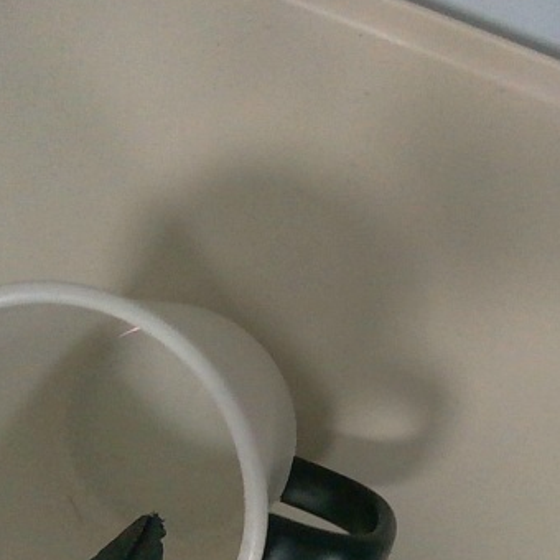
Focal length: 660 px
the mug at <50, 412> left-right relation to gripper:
left
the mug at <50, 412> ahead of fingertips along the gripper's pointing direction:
4.4 in
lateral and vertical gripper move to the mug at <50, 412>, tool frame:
4.4 in left, 2.1 in down
